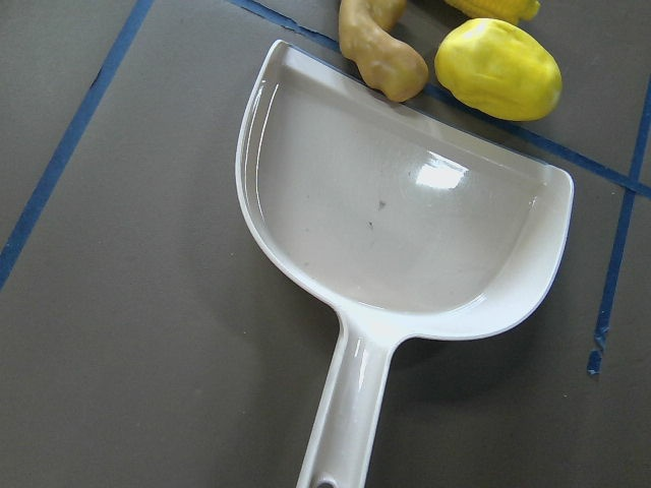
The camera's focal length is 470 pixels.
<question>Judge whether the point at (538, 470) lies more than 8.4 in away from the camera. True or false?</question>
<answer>true</answer>
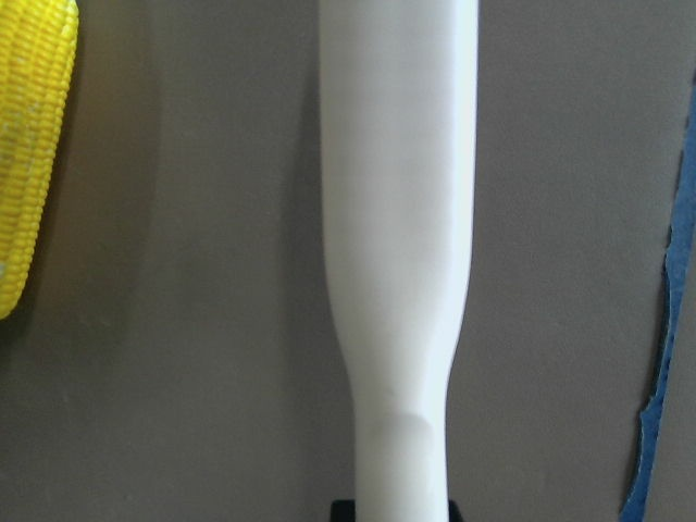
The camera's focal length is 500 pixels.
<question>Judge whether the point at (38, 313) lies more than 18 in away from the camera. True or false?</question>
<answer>false</answer>
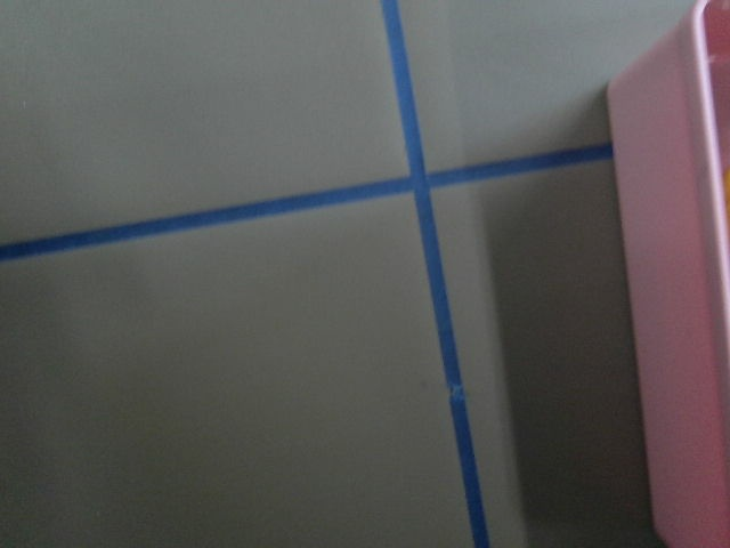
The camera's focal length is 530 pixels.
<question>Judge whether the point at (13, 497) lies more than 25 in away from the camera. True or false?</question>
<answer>false</answer>
